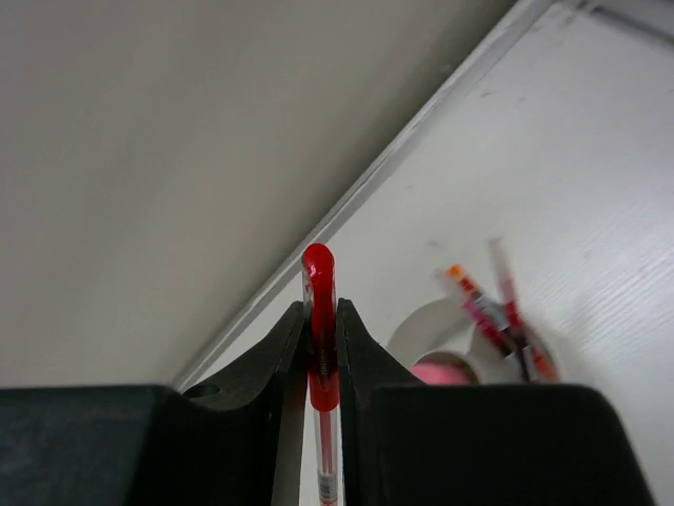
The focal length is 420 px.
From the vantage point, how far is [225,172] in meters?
0.489

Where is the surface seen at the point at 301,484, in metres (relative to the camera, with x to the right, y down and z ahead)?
(-0.044, 0.271, 0.491)

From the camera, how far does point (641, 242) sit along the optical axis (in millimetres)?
331

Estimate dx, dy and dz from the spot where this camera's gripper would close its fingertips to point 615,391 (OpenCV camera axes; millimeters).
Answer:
(219, 86, 169)

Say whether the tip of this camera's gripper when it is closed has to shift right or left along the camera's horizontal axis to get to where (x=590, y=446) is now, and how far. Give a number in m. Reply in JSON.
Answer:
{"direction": "right", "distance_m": 0.024}

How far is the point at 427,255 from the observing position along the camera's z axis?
1.508 ft

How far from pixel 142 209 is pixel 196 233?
0.078 m

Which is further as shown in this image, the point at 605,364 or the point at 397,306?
the point at 397,306

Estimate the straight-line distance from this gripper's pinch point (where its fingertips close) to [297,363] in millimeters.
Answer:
48

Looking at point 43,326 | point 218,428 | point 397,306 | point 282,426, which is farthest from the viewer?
point 43,326

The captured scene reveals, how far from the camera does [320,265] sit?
12.2 centimetres

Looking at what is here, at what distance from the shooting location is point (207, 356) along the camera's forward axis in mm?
689

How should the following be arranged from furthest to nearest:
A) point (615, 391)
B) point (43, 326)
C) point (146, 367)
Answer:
point (146, 367), point (43, 326), point (615, 391)

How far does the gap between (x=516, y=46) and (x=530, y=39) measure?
15mm

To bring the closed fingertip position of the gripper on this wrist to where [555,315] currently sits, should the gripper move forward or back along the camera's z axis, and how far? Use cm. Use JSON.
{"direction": "forward", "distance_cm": 21.0}

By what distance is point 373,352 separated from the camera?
96 millimetres

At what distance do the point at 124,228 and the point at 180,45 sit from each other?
219 millimetres

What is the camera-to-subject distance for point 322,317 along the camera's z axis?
122 millimetres

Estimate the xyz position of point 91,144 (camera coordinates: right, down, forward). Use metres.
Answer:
(-0.239, -0.107, 0.398)

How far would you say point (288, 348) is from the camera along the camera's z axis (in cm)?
9.9

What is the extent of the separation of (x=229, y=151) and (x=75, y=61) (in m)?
0.165

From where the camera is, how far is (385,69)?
487 millimetres

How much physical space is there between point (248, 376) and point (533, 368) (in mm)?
266

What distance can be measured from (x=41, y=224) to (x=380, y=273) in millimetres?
371

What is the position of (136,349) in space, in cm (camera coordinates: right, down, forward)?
(-31.5, 14.5, 64.3)

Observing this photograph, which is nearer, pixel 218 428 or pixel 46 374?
pixel 218 428

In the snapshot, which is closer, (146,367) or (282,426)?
(282,426)
